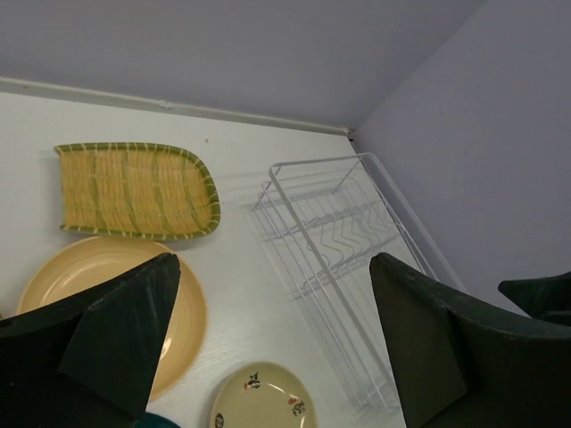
find the forward offset of the tan plate at (262, 394) from the fingertips along the gripper's axis
[centimetres] Reply in plain English.
It's 2.6 centimetres.
From the wrist camera, does the tan plate at (262, 394) show up left or right of the gripper? Reply in plain English.
Confirmed: left.
